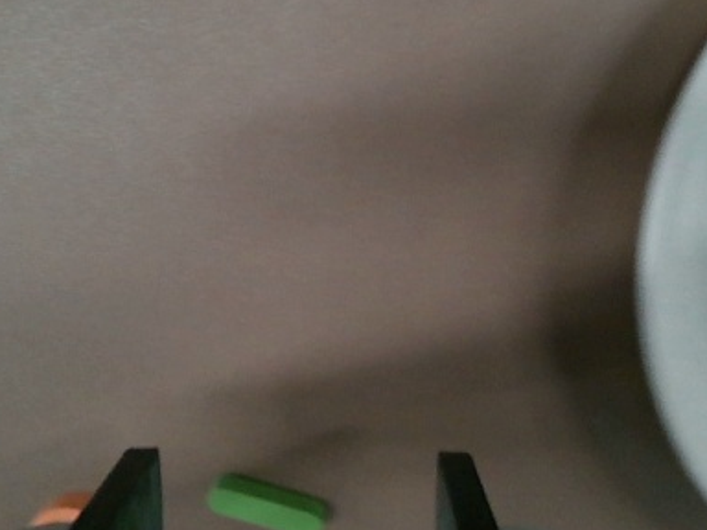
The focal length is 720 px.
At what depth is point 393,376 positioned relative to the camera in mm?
194

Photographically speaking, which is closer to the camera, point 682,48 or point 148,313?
point 682,48

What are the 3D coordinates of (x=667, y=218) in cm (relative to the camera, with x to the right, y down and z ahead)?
(6.9, -1.0, 15.7)

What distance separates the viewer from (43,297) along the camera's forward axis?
19.1cm

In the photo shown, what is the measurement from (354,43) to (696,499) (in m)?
0.155

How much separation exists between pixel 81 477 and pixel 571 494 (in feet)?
0.451

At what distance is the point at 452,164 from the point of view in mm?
179

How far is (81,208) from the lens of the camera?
0.184 metres

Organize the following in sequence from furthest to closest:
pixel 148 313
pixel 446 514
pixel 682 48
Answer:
1. pixel 148 313
2. pixel 682 48
3. pixel 446 514

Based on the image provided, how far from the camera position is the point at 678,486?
200 mm

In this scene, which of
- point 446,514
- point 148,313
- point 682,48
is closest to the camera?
point 446,514

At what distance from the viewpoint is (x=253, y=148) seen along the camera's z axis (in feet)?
0.589

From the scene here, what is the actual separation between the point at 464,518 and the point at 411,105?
0.318ft

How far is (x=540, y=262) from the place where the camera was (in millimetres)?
184

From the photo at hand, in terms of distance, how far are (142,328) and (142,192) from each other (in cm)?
3.7

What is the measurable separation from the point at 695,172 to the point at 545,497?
98mm

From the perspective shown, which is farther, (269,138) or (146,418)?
(146,418)

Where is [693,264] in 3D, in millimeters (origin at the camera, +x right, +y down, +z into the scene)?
(83, 0, 174)

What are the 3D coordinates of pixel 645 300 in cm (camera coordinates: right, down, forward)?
(6.5, 0.8, 15.9)

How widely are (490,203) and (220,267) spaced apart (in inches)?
2.84

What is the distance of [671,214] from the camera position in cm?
15.8

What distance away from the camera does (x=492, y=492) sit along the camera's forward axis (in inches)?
7.94
